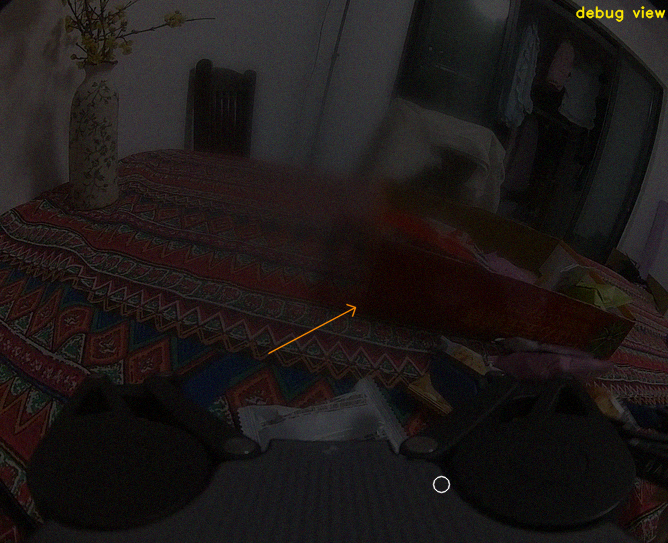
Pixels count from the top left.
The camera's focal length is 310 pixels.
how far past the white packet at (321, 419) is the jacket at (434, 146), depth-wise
~35.9 inches
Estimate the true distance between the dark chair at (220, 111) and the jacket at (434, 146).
~30.2 inches
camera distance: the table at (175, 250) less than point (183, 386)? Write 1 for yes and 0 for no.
0
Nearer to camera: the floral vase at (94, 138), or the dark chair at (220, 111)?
the floral vase
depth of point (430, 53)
~60.6 inches
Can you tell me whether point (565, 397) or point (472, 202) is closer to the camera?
point (565, 397)
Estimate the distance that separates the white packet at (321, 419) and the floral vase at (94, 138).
~15.3 inches
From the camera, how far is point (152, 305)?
~8.2 inches
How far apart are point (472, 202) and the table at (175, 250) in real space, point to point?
~44.8 inches
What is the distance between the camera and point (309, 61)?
~53.5 inches
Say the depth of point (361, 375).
~8.0 inches
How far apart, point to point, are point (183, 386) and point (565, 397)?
~5.0 inches
